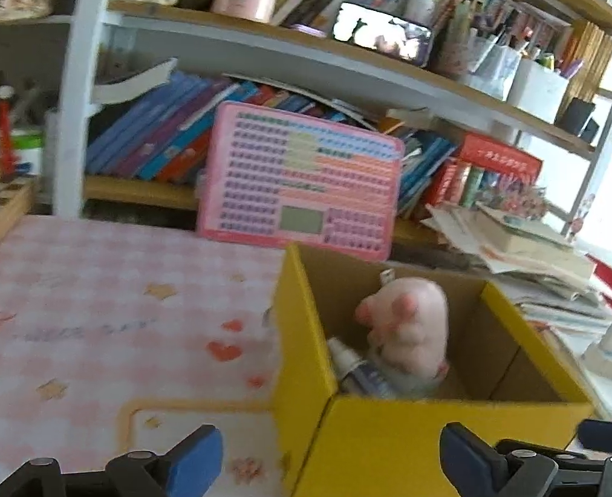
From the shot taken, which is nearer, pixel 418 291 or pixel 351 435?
pixel 351 435

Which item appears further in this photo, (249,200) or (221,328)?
(249,200)

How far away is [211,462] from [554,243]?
2.603ft

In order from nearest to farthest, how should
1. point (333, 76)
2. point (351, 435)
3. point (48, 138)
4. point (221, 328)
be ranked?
point (351, 435) → point (221, 328) → point (48, 138) → point (333, 76)

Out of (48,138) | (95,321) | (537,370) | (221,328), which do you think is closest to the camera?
(537,370)

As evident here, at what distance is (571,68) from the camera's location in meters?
0.70

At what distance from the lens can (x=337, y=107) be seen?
759mm

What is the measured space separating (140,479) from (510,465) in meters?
0.09

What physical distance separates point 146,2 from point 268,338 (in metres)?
0.51

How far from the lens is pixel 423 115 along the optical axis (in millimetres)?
871

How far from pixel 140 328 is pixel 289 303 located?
17.6 centimetres

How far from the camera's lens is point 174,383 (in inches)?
15.43

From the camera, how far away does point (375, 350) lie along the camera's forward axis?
44.1cm

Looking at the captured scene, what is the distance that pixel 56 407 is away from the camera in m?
0.32

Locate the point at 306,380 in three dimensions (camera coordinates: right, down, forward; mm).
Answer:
(0, 91, 302)

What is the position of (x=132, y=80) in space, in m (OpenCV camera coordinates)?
(-0.266, -0.267, 0.628)

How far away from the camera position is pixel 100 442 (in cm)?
30.7

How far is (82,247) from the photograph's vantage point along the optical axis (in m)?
0.58

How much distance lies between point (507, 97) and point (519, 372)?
1.737 ft

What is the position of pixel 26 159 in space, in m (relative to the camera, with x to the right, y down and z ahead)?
(-0.473, -0.169, 0.656)

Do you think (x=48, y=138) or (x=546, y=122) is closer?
(x=48, y=138)

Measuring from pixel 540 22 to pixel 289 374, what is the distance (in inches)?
32.39

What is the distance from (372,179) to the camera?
0.76m
